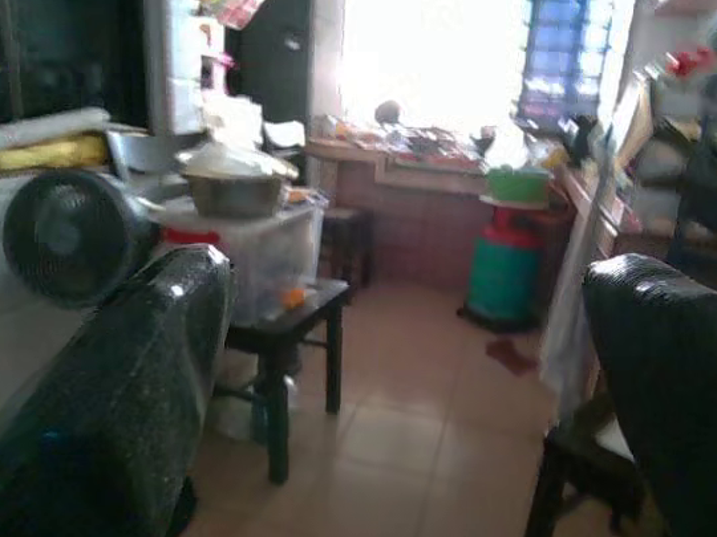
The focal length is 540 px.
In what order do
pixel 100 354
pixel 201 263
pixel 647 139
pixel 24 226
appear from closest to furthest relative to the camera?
pixel 100 354 → pixel 201 263 → pixel 24 226 → pixel 647 139

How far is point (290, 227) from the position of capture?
124.4cm

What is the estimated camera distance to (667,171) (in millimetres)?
1055

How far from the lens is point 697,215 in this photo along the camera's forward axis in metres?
0.963

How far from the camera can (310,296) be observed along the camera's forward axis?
4.394 ft

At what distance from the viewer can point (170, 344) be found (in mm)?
72

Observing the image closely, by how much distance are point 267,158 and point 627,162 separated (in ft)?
2.630

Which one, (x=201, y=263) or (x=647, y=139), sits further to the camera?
(x=647, y=139)

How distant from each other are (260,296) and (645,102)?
0.923m

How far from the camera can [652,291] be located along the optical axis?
0.257 feet

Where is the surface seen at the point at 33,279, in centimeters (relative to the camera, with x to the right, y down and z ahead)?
(-53.8, 1.7, 91.2)

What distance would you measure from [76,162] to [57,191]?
0.796 ft

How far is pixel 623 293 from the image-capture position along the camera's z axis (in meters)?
0.085

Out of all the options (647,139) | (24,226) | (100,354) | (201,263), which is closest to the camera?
(100,354)

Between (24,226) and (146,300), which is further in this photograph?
(24,226)

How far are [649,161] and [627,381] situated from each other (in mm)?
1169

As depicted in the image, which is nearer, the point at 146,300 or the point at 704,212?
the point at 146,300

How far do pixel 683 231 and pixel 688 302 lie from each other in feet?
3.511

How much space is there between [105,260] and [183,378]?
913 mm

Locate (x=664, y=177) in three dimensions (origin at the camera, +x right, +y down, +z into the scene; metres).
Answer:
(0.612, -0.183, 1.050)

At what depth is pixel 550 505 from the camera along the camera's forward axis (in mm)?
889

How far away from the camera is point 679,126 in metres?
1.083

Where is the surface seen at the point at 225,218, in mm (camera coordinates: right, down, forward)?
(-289, -110, 1181)
